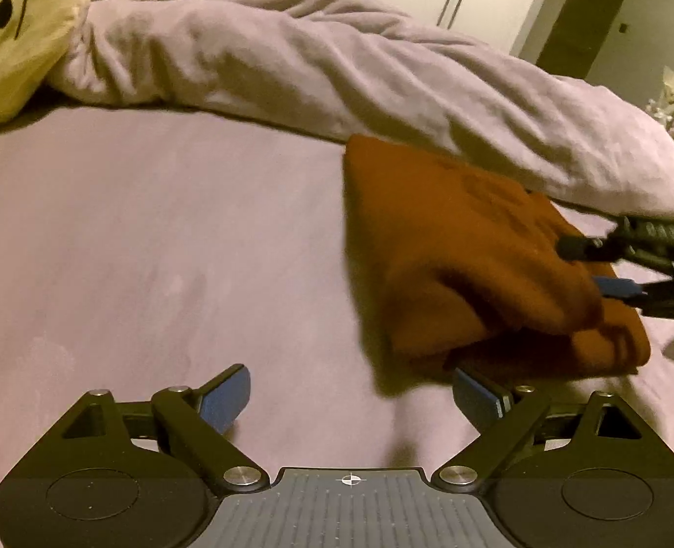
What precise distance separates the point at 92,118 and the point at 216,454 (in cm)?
44.4

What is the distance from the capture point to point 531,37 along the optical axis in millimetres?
2803

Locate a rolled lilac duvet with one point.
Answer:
[348,65]

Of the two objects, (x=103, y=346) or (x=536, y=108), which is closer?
(x=103, y=346)

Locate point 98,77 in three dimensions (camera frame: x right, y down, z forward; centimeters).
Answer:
(-30.2, -24.8, 33.7)

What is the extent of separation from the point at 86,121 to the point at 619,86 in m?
3.170

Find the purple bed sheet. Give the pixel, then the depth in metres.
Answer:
[152,261], 0.232 metres

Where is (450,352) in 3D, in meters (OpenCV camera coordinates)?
(0.070, 0.049, 0.216)

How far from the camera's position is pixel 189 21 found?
13.35 inches

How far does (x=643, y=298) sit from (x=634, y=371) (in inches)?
5.61

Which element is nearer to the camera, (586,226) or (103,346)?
(103,346)

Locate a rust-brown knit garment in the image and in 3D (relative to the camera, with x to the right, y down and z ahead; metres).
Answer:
(471, 261), at (0.073, -0.007, 0.189)

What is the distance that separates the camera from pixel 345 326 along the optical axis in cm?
23.6

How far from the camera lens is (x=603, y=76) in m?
2.076

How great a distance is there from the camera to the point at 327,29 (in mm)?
390

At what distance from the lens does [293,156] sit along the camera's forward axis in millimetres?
368

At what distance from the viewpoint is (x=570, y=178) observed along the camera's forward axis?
43.6 cm

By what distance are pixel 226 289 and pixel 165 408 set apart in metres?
0.155

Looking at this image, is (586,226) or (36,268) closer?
(36,268)

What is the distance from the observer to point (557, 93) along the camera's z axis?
41.1 cm
